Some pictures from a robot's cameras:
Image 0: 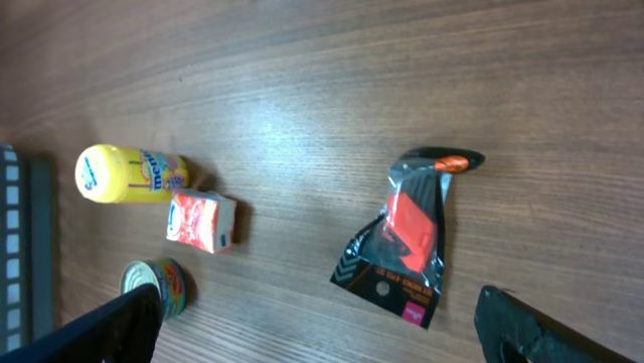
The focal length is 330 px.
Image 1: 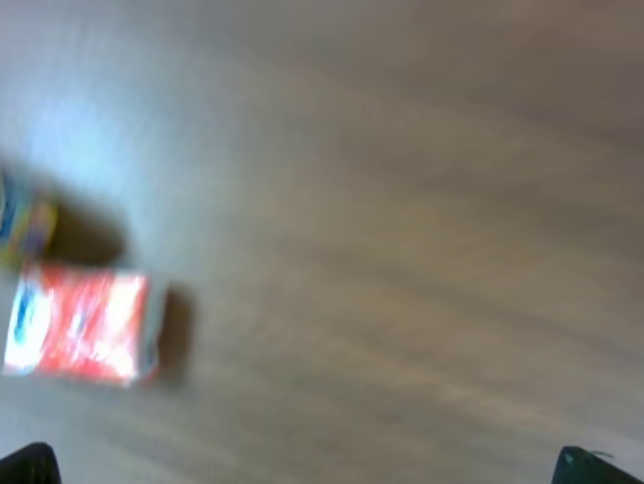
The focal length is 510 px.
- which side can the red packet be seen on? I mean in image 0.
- Left.
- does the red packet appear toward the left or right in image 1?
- Left.
